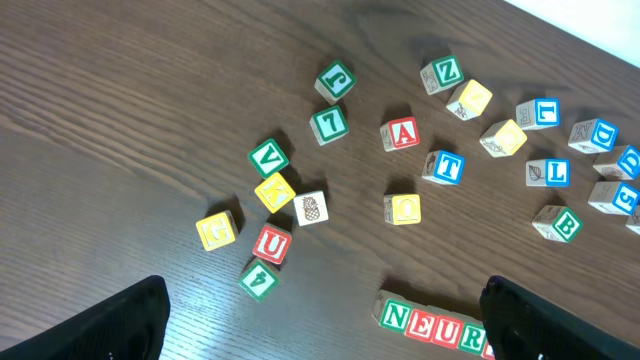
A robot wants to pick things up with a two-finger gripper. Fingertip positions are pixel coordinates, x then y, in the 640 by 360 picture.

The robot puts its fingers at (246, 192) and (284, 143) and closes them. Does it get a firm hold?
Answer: Yes

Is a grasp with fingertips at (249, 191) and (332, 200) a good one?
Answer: Yes

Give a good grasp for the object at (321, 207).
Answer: [[253, 209], [304, 160]]

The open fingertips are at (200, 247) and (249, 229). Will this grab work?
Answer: Yes

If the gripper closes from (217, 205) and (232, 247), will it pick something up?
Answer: Yes

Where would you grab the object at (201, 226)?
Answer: [[196, 237], [246, 218]]

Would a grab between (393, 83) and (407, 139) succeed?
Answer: No

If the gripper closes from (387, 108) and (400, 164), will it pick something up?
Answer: Yes

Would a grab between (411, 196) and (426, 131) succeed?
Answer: No

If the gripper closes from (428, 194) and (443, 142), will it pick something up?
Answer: Yes

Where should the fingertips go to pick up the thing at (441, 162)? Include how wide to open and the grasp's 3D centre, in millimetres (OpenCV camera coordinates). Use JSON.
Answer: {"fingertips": [[431, 200], [444, 135]], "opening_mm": 76, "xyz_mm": [130, -14, 367]}

